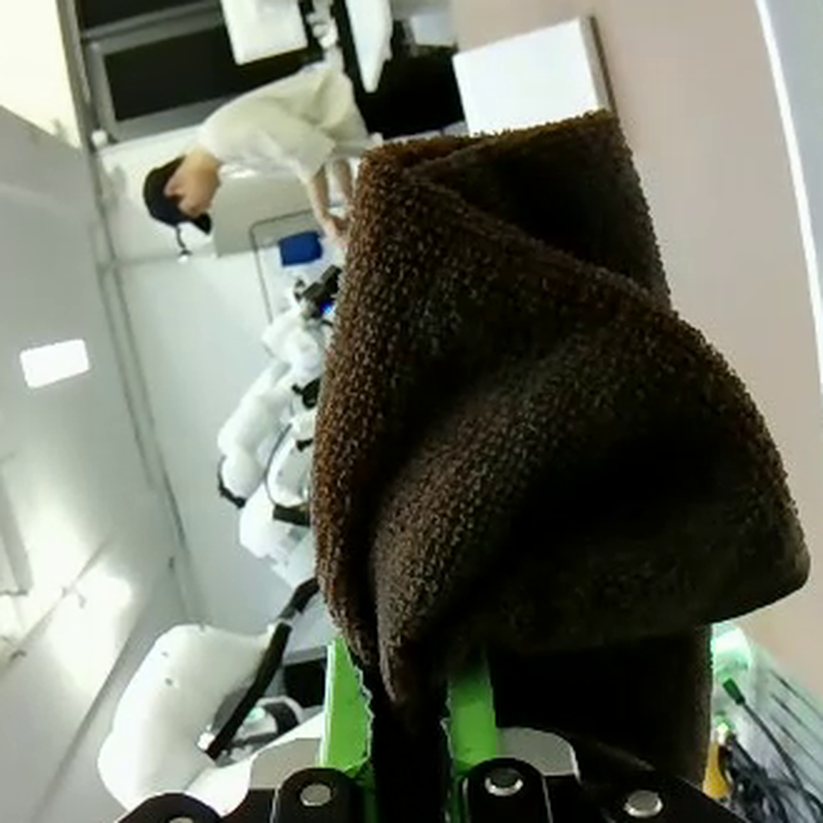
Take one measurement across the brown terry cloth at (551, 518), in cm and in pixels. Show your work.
Real size ≈ 7.0 cm
Edges: (318, 566), (784, 471)
Size in pixels = √((784 - 318)² + (566 - 471)²) = 476 px
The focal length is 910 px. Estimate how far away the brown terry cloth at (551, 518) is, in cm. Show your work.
Depth = focal length · real size / size in pixels = 910 · 7.0 / 476 = 13.4 cm
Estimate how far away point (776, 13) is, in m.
0.324
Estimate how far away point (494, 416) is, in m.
0.125
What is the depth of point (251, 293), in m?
5.783
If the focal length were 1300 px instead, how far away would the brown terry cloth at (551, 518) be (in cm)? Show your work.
Depth = focal length · real size / size in pixels = 1300 · 7.0 / 476 = 19.1 cm
